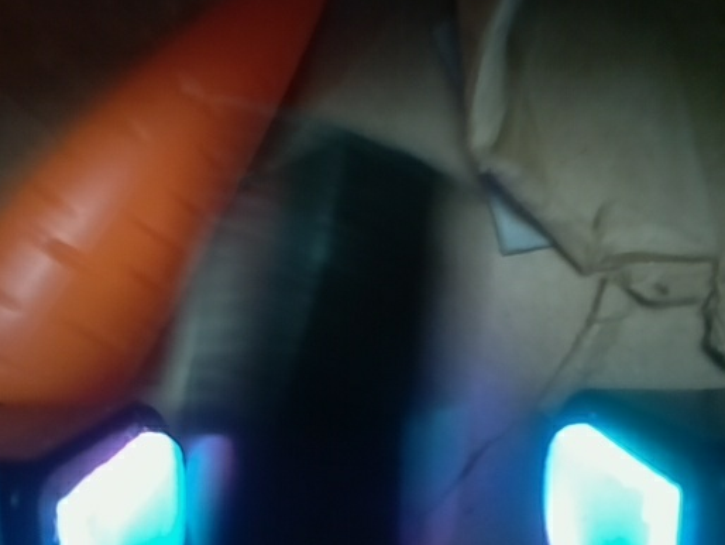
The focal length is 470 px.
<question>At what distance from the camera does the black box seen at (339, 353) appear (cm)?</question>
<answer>About 8.1 cm.</answer>
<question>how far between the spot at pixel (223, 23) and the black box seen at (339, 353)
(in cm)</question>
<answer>Estimated: 5.7 cm.</answer>
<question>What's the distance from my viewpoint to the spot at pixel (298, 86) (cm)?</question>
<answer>Somewhere near 8.5 cm.</answer>
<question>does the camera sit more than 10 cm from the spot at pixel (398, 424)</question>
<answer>No.</answer>
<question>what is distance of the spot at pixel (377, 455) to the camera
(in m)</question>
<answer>About 0.078 m.</answer>
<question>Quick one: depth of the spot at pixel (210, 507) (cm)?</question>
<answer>Roughly 7.7 cm from the viewpoint.</answer>
